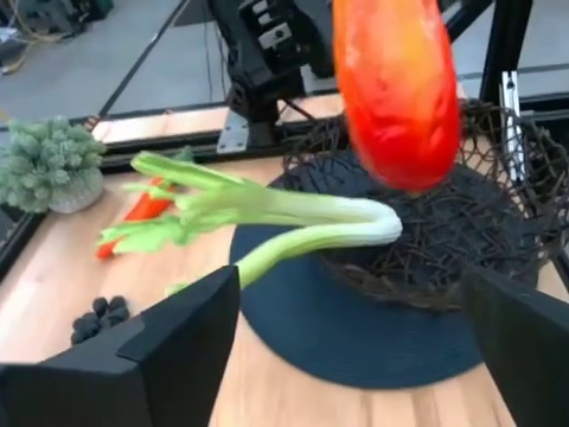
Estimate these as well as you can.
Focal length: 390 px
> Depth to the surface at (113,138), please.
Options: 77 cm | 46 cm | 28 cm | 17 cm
77 cm
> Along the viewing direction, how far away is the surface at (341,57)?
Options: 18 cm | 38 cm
18 cm
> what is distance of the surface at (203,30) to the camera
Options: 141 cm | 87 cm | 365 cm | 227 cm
365 cm
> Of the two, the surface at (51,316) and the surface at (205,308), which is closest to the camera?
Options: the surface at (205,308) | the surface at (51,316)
the surface at (205,308)
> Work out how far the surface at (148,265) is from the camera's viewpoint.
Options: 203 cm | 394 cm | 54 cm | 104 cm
54 cm
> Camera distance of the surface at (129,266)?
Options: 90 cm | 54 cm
54 cm
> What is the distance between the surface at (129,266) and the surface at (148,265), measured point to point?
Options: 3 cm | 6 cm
3 cm
